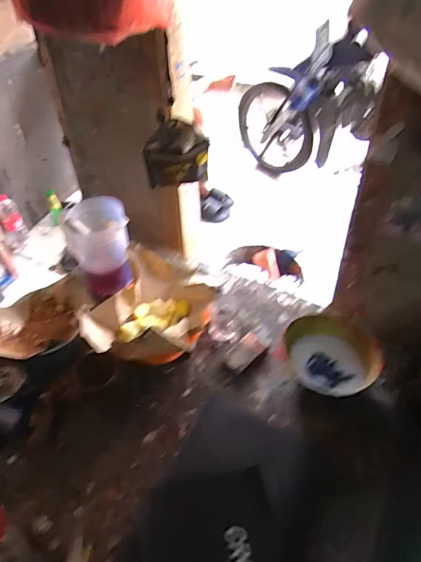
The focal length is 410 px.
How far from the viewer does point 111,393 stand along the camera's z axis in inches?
33.98

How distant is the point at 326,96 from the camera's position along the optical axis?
2.075m

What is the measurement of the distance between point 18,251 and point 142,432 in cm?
185.4

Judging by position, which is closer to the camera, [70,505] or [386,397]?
[70,505]

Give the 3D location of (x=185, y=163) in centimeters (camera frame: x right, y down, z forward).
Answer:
(-5.7, -25.7, 87.6)

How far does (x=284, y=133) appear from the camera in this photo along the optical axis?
2.469 meters

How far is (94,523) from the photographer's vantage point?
699 millimetres

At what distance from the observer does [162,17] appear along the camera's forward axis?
54.3 centimetres

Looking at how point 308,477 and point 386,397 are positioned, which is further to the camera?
point 386,397

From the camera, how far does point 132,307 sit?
3.106 feet

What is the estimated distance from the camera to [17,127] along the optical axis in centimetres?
204.6

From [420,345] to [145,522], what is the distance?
0.665 metres

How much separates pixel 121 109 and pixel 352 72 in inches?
54.63

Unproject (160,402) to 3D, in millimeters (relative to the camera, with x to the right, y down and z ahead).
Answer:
(-105, 240, 854)

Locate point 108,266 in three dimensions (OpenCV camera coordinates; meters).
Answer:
(-0.252, -0.037, 0.985)

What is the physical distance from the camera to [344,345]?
876mm

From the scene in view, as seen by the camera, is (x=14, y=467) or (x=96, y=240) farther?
(x=96, y=240)

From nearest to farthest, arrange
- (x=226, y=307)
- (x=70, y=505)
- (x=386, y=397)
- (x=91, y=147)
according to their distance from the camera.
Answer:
(x=70, y=505) → (x=386, y=397) → (x=226, y=307) → (x=91, y=147)

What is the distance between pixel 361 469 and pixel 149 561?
14.51 inches

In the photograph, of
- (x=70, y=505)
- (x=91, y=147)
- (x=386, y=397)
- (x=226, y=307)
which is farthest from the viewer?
(x=91, y=147)

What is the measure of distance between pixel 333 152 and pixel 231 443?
82.78 inches

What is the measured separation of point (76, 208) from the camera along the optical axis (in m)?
0.993

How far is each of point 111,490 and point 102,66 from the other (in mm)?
855
